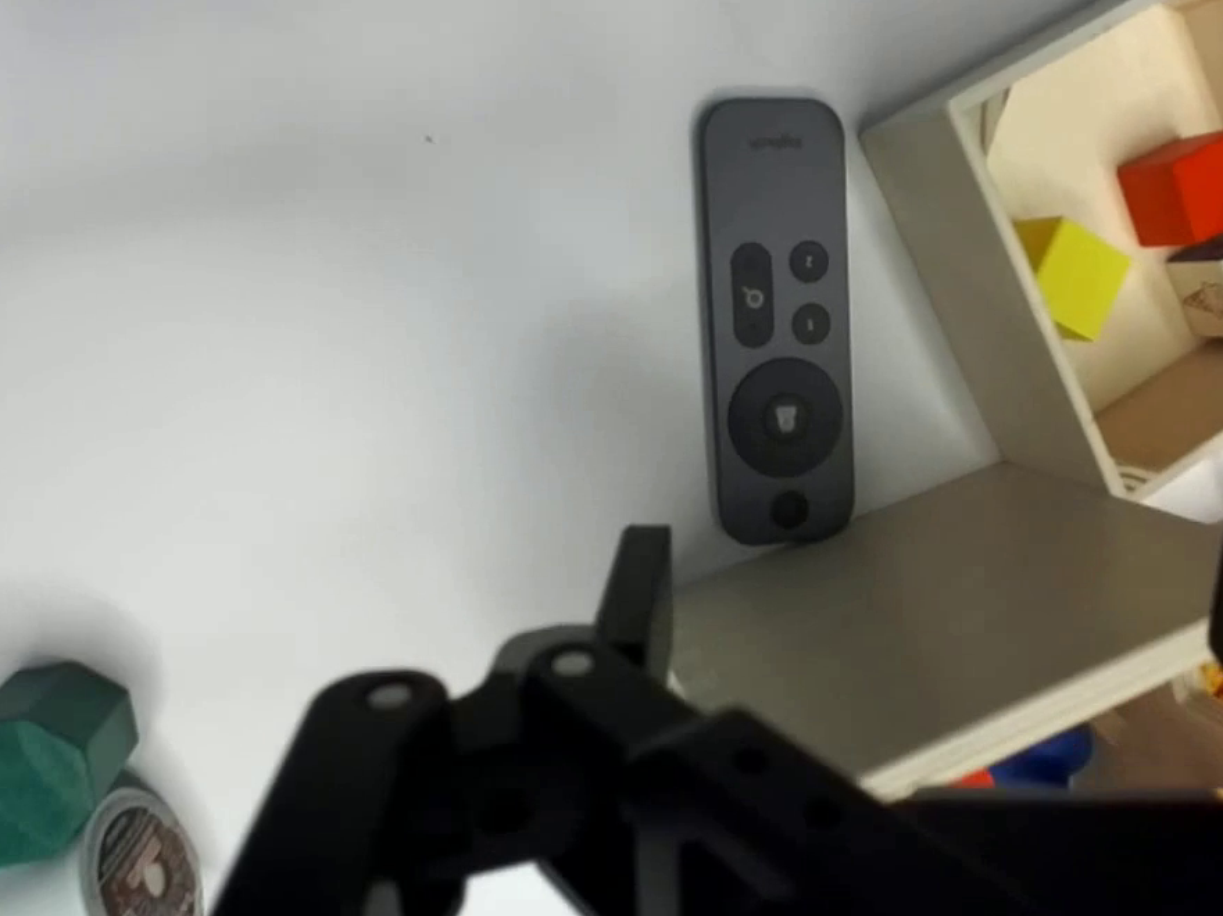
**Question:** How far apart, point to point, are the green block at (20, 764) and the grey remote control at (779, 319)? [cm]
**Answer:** About 23.3 cm, straight-line.

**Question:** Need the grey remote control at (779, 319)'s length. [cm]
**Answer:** 14.0 cm, roughly.

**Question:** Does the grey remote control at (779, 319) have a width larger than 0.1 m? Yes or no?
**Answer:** No.

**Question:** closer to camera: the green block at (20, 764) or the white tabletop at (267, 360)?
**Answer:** The green block, I think.

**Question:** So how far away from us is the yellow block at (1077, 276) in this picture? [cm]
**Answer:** About 32.2 cm.

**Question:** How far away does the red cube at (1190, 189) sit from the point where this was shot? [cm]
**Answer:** Approximately 32.9 cm.

